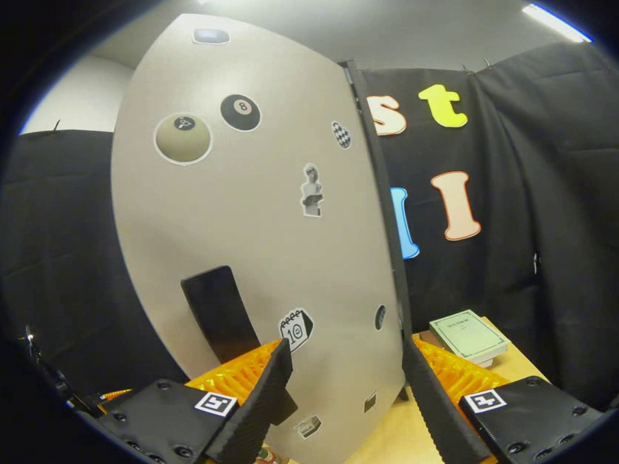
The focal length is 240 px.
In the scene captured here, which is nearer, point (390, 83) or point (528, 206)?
point (528, 206)

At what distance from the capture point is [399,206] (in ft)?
2.66

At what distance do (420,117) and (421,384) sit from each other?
101.9 cm

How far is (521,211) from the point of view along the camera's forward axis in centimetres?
64.5

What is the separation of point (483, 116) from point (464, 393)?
1189 mm

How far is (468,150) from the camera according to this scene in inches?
30.16

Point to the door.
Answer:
(255, 255)

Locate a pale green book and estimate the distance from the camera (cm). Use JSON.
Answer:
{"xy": [469, 335], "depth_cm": 51.2}

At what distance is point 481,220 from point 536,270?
33.9 cm

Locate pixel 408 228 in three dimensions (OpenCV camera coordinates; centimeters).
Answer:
(36.6, -1.9, 81.7)

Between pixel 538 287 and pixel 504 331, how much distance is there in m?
0.29

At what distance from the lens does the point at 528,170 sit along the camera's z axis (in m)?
0.58

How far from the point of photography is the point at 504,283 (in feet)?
2.32

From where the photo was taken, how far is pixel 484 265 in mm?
781

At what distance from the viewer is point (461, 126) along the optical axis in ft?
2.50

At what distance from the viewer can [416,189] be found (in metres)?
0.81

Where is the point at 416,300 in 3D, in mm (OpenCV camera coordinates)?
(418, 308, 828)

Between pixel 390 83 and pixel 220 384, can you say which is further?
pixel 390 83

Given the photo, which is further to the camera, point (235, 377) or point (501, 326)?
point (501, 326)

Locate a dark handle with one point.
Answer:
(218, 315)
